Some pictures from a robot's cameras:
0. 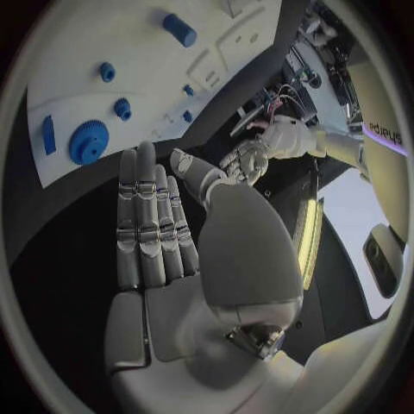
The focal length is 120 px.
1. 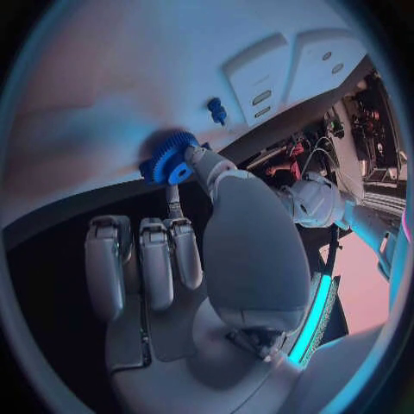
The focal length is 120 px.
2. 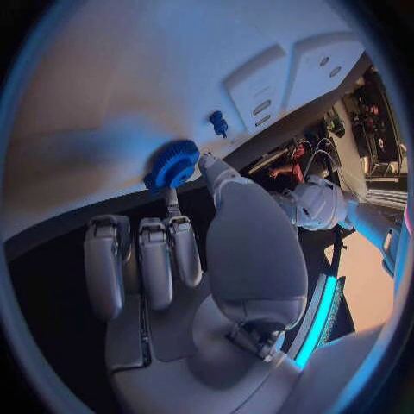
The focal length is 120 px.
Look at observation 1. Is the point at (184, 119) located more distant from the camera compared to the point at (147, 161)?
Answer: No.
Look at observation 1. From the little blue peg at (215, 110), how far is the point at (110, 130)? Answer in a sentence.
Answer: The distance separating the little blue peg at (215, 110) and the point at (110, 130) is roughly 8.8 centimetres.
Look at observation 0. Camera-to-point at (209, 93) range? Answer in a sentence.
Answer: The z-distance from the camera to the point at (209, 93) is 25.3 centimetres.
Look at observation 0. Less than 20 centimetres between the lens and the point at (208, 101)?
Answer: No.
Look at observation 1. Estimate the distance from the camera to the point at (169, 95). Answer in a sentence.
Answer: Along the camera's viewing axis, the point at (169, 95) is 6.5 centimetres out.
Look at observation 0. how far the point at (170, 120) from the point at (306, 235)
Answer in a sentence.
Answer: From the point at (170, 120) to the point at (306, 235) it is 64.1 centimetres.
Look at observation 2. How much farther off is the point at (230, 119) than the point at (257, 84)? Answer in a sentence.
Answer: How much farther the point at (230, 119) is than the point at (257, 84) from the camera: 4.9 centimetres.
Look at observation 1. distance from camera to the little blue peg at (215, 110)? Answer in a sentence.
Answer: The estimated depth of the little blue peg at (215, 110) from the camera is 9.2 centimetres.
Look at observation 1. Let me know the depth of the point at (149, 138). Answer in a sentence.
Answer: Relative to the camera, the point at (149, 138) sits at a depth of 9.7 centimetres.
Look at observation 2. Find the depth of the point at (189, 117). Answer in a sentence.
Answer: In camera coordinates, the point at (189, 117) has a depth of 8.7 centimetres.
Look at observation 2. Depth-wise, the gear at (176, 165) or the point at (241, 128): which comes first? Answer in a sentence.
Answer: Weighing the gear at (176, 165) against the point at (241, 128) for camera distance, the nearer is the gear at (176, 165).
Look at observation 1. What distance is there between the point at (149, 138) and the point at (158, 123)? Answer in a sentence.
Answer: A string stretched from the point at (149, 138) to the point at (158, 123) would measure 1.9 centimetres.
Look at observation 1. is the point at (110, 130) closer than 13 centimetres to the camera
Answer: Yes.
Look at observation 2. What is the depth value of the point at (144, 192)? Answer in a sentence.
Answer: The depth at the point at (144, 192) is 20.7 centimetres.
